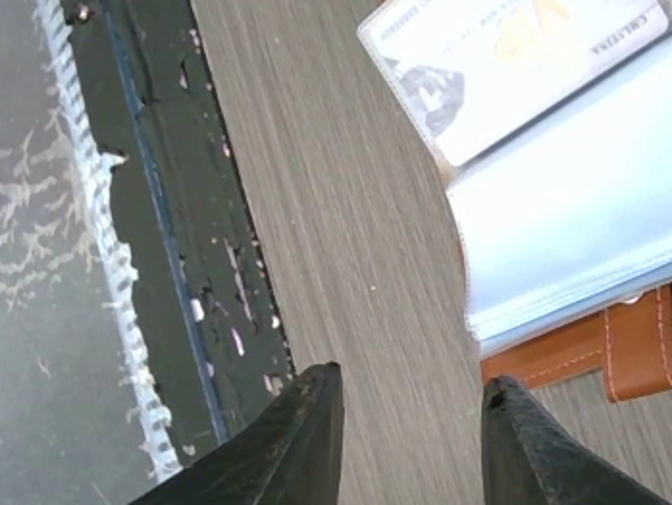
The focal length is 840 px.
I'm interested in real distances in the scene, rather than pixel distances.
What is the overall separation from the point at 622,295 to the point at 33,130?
0.406 m

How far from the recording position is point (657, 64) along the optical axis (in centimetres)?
22.0

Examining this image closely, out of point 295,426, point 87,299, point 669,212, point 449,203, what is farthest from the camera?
point 87,299

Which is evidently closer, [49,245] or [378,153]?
[378,153]

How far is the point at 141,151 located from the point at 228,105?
71 mm

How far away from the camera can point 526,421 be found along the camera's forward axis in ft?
0.366

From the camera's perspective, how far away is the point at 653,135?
0.223m

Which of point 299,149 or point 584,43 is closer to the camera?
point 584,43

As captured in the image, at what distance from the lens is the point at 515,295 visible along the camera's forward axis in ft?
0.809

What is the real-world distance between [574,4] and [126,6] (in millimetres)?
278

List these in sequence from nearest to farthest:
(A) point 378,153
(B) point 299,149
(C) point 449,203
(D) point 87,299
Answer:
(C) point 449,203
(A) point 378,153
(B) point 299,149
(D) point 87,299

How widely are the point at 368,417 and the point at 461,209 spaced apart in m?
0.100

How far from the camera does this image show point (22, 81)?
0.532 metres

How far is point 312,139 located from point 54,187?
0.724ft

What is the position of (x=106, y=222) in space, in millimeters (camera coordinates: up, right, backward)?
(15, -122, -464)

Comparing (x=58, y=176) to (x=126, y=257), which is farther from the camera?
(x=58, y=176)

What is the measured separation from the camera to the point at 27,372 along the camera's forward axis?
547mm

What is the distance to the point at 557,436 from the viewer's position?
107 millimetres

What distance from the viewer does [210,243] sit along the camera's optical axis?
0.400 metres

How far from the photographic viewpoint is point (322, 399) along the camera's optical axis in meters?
0.126

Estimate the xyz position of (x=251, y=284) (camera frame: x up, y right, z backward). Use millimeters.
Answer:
(-15, -37, -380)

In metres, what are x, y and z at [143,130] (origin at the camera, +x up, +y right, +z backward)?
(0.061, -0.096, -0.436)

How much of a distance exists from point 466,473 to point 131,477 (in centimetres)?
23.1
